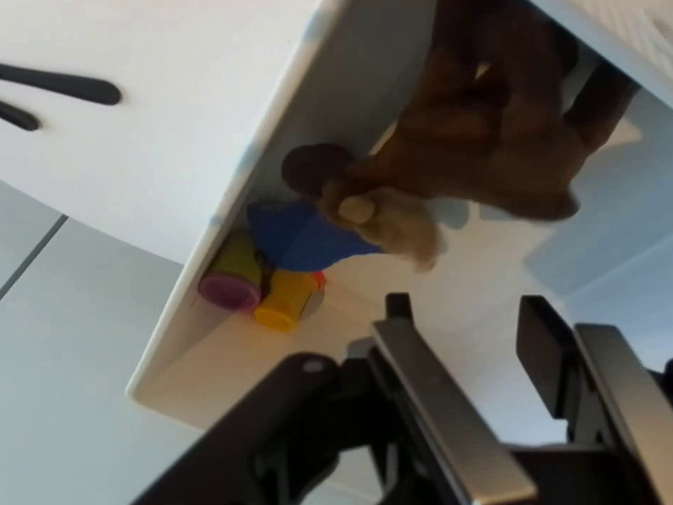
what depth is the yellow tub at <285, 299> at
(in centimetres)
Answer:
46.1 cm
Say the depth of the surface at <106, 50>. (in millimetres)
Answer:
369 mm
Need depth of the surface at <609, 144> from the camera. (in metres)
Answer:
0.324 m
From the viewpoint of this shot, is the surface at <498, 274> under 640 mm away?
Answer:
Yes
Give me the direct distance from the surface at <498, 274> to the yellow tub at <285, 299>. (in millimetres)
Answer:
187 mm
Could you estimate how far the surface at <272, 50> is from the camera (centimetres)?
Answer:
33.5 cm
